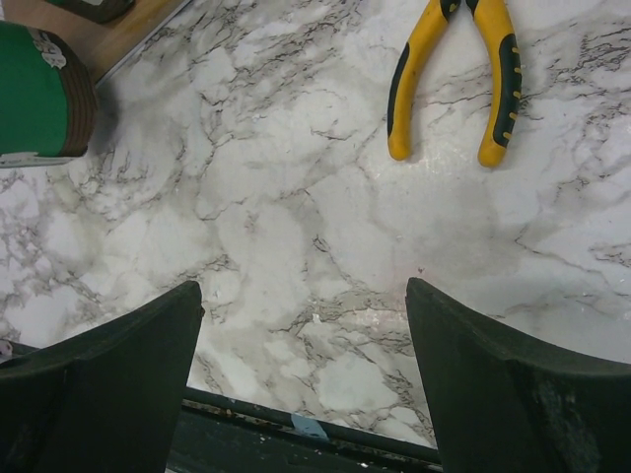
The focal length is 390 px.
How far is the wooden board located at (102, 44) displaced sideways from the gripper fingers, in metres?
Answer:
Left 0.188 metres.
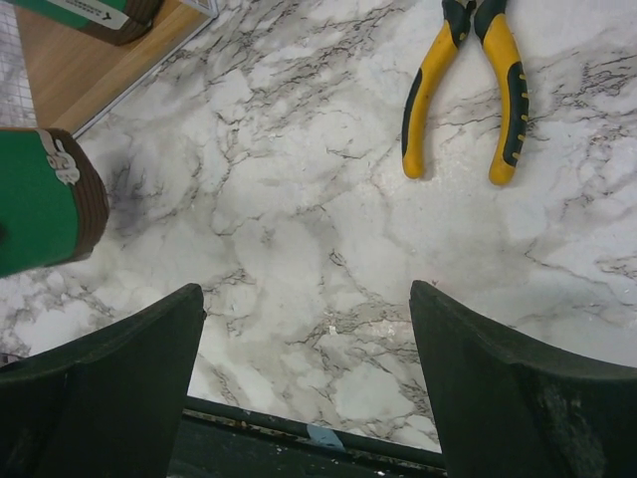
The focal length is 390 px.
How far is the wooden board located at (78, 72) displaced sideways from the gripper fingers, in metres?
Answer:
Left 0.244 metres.
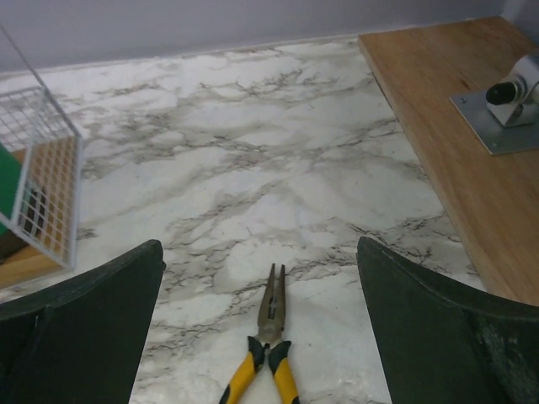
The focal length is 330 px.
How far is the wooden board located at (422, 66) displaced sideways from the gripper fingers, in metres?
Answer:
Right 0.211 metres.
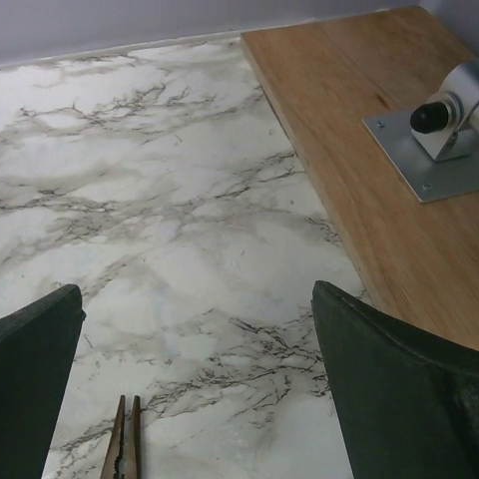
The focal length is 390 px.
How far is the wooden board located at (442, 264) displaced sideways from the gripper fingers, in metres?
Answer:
Right 0.167 metres.
